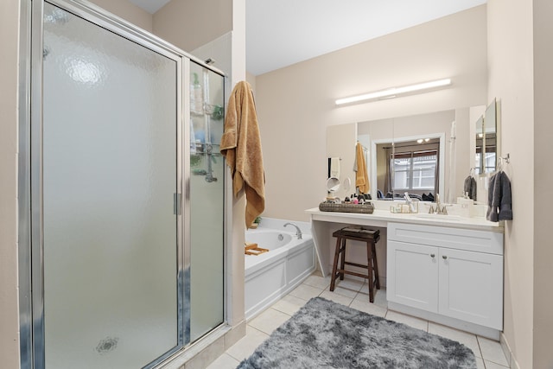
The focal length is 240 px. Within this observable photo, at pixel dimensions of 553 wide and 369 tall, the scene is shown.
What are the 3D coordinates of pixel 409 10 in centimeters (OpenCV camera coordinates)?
(121, -158, 222)

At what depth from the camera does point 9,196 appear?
59 centimetres

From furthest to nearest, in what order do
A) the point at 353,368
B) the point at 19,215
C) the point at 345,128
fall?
the point at 345,128 > the point at 353,368 > the point at 19,215

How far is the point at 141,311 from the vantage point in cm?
127

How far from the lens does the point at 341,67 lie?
2850 millimetres

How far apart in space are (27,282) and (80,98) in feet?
2.46

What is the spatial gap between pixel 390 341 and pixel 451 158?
1.71 meters

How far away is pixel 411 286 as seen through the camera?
201 cm

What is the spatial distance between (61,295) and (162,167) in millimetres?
700

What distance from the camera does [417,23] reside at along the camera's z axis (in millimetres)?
2412

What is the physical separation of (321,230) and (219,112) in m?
1.81

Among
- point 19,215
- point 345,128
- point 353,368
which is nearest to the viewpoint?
point 19,215

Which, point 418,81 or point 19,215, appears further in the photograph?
point 418,81

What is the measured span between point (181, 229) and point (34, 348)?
718 mm

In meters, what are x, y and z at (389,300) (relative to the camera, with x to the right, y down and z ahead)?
(0.97, 0.99, 2.09)

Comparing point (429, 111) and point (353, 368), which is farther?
point (429, 111)

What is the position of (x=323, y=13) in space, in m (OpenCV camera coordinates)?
(0.43, -1.57, 2.24)

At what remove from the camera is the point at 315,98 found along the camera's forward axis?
3.05 meters

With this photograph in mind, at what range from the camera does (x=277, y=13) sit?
2238 mm

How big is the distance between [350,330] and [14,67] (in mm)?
2201

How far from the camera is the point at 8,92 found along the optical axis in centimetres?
59

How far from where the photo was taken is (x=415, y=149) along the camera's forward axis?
2.50 metres

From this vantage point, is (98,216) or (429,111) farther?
(429,111)
